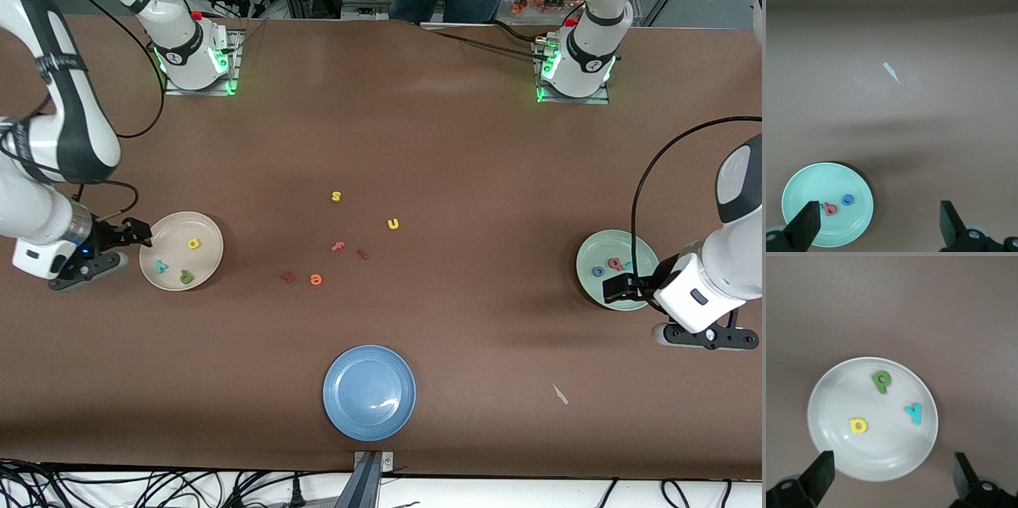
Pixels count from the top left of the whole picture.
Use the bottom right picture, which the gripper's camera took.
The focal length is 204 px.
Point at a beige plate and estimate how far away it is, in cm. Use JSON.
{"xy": [839, 397], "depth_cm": 32.2}
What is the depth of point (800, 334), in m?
0.314
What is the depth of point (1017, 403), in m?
0.314
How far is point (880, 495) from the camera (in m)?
0.361
